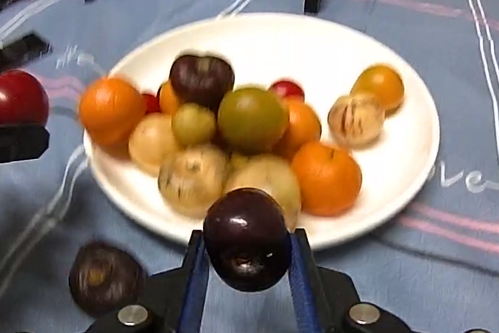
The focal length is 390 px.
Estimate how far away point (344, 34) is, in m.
0.338
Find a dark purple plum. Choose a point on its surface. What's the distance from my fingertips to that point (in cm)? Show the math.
Where the fingertips would meet: at (253, 250), depth ≈ 12.9 cm
Dark purple plum: at (247, 240), depth ≈ 10.8 cm
Ahead = object depth - fingertip depth = 10.8 - 12.9 = -2.1 cm
Right of the fingertips ≈ -0.2 cm
Down from the fingertips ≈ -0.9 cm
Distance = √(ahead² + right² + down²) = √((-2.1)² + (-0.2)² + (-0.9)²) = 2.3 cm
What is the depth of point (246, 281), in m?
0.111
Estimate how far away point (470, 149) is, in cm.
26.0
